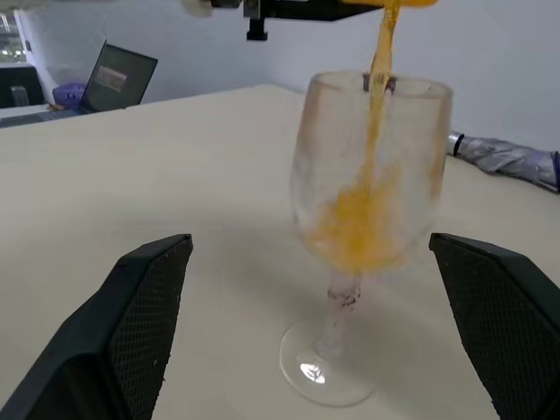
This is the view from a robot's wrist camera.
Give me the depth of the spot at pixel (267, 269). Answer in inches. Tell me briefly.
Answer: Roughly 11.8 inches from the viewpoint.
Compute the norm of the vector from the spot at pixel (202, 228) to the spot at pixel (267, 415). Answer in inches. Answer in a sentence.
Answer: I get 7.5 inches.
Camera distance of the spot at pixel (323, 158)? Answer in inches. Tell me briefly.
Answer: Estimated at 5.9 inches.
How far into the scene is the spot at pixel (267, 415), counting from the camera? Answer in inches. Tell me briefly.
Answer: About 7.7 inches from the camera.
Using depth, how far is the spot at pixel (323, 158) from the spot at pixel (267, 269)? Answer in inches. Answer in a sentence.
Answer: I'd say 6.6 inches.
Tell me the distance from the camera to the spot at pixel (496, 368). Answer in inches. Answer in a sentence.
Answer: The depth is 2.9 inches.
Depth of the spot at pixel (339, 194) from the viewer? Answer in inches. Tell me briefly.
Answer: Roughly 6.0 inches.
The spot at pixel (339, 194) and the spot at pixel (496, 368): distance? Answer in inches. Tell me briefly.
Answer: Straight line: 3.6 inches.
